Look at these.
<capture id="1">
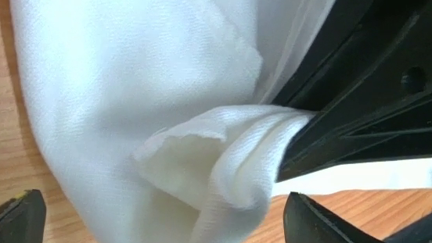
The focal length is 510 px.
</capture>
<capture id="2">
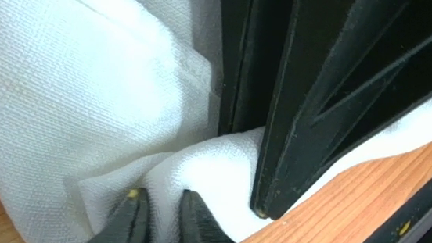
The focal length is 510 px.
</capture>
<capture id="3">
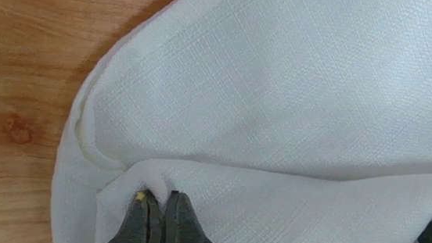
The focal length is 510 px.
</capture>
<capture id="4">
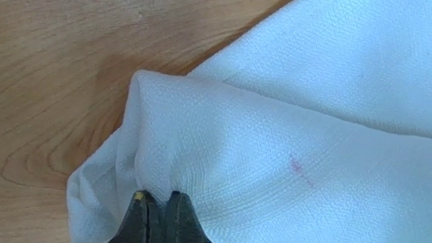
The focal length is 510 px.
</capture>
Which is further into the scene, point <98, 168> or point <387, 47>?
Point <387, 47>
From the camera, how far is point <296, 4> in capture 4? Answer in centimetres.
16.6 cm
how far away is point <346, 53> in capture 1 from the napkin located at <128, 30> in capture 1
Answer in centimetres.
8.0 cm
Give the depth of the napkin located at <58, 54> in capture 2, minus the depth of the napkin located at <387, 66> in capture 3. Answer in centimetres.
-4.7 cm
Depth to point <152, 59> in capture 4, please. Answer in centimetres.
15.1 cm
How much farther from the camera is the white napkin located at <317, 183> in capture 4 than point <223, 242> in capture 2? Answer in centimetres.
5.9 cm
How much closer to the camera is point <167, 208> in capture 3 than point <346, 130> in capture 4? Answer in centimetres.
5.0 cm
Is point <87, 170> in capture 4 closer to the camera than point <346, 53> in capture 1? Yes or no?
Yes
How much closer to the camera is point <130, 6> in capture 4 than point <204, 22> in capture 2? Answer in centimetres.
2.7 cm
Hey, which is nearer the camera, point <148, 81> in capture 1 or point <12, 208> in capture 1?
Point <12, 208> in capture 1
